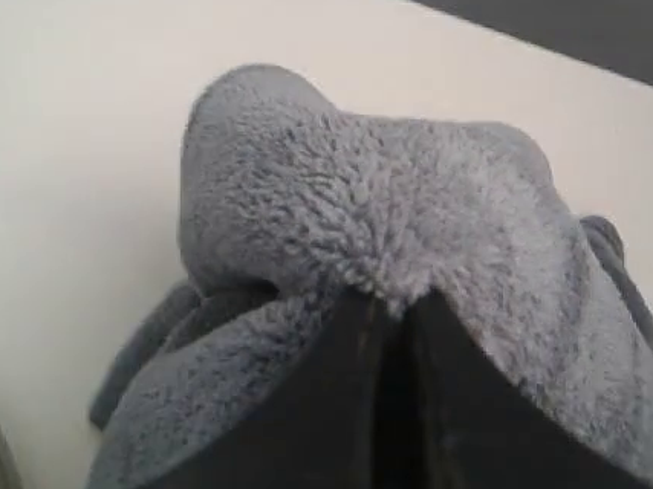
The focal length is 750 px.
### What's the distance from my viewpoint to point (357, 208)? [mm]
123 millimetres.

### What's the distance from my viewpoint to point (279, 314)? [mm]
122 millimetres.

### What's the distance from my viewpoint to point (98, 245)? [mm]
423 millimetres.

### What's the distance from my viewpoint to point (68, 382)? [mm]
388 millimetres.

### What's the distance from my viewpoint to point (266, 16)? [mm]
497 millimetres.

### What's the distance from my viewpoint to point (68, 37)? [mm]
484 millimetres.

